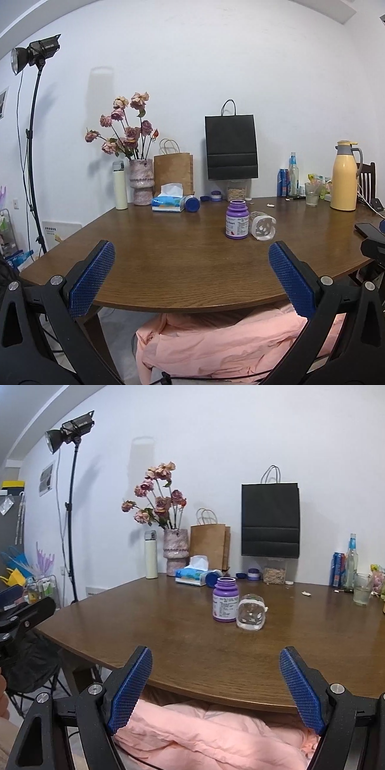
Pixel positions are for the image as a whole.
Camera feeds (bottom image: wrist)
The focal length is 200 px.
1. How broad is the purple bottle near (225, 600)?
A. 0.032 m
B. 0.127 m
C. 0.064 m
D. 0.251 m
C
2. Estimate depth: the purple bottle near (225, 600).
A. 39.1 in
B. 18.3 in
B
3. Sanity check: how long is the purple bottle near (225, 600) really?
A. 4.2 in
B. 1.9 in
A
